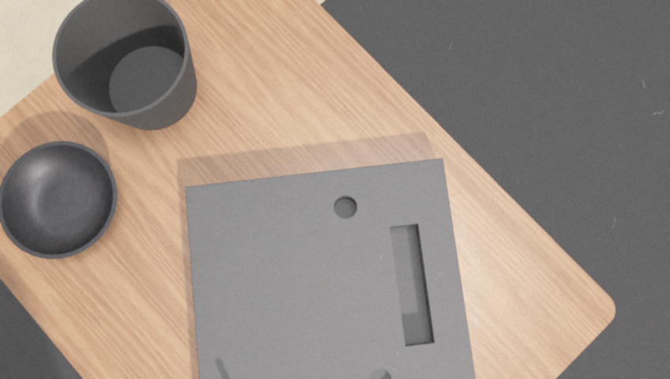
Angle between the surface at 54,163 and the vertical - 48 deg
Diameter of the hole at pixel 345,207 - 0.6 in
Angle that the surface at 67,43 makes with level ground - 82 deg
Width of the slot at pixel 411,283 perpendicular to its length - 0.8 in
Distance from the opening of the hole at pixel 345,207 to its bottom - 0.6 in
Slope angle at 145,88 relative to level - 0 deg
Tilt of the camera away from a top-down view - 10 deg
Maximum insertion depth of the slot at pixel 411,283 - 0.6 in
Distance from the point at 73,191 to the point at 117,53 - 4.2 in
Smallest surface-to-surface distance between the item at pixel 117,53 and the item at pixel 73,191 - 1.0 in
